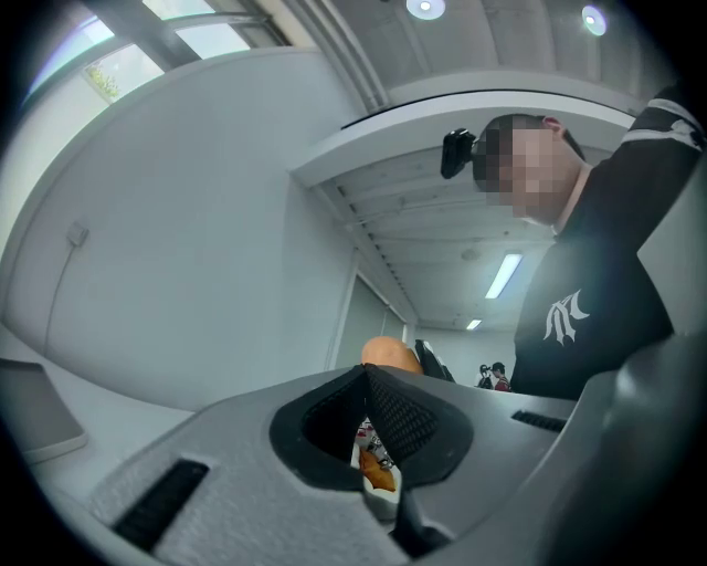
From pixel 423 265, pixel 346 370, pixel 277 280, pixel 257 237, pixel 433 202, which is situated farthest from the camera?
pixel 423 265

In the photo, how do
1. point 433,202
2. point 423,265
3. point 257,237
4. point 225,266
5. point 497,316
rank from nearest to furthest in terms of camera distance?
point 225,266, point 257,237, point 433,202, point 423,265, point 497,316

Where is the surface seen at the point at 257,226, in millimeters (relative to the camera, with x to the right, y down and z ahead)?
(-639, -367, 980)

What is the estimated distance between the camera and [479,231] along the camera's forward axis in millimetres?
1540

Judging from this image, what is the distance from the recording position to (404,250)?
2203mm

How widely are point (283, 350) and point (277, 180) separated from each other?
4.226 ft

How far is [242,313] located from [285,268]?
446mm

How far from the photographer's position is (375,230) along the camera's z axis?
200.3cm

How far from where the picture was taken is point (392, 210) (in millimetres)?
1655

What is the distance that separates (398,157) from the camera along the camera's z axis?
114.0 centimetres

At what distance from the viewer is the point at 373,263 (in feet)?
7.41

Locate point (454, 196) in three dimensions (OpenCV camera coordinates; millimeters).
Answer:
(913, -785, 1301)

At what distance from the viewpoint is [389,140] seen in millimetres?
823

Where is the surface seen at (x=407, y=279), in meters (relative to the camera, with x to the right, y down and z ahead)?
(0.921, -0.045, 2.871)

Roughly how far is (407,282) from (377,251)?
40.46 inches

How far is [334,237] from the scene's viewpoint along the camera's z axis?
168.9cm

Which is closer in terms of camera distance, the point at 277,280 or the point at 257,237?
the point at 257,237

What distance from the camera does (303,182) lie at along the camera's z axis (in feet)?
4.09

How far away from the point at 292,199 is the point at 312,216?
0.24m

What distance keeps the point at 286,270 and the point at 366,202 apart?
1.08 m

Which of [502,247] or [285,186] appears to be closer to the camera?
[285,186]

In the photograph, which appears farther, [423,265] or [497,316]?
[497,316]

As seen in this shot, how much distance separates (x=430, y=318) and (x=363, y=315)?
9.281ft
